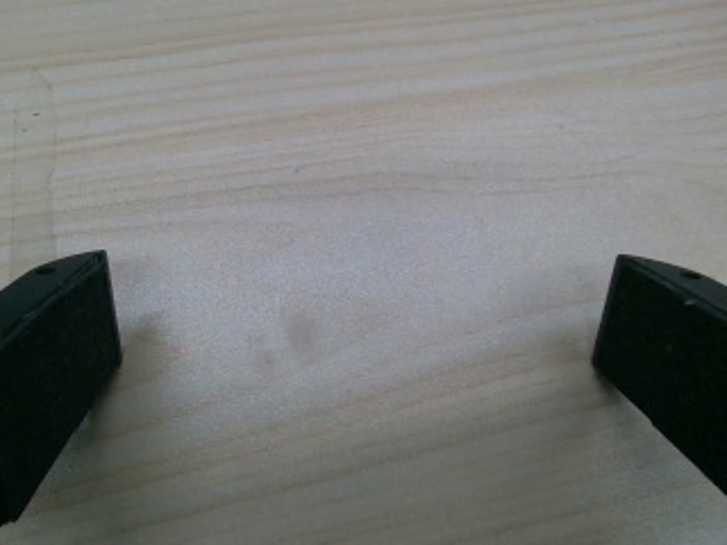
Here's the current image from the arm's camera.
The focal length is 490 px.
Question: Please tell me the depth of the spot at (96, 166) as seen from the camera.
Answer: 12 centimeters

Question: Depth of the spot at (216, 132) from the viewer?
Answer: 12 centimeters

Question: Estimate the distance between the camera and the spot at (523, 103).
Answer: 14 centimeters

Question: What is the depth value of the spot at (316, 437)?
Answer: 10 centimeters

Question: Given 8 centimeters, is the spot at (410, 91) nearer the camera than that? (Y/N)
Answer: N

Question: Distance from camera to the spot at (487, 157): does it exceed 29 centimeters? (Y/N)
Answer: N

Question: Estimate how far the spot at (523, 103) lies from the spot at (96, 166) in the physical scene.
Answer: 11 centimeters

